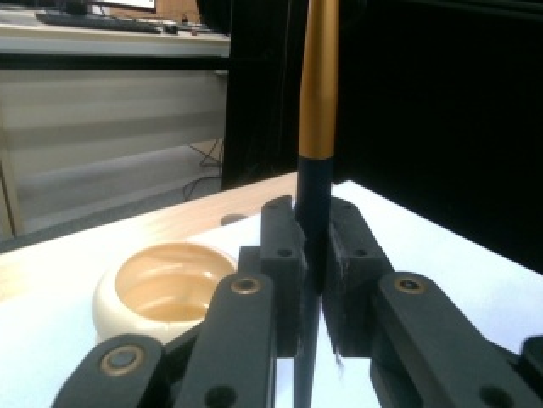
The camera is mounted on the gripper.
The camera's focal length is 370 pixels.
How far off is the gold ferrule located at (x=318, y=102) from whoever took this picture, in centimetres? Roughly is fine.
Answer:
8
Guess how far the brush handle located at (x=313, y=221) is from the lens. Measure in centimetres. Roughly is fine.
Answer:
9
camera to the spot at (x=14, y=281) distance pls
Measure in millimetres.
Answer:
363
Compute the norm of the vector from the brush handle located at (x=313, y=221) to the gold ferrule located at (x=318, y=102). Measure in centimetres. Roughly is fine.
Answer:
3
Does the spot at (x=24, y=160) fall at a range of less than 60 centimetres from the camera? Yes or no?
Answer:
no
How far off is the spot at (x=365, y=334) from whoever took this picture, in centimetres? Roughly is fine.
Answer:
8
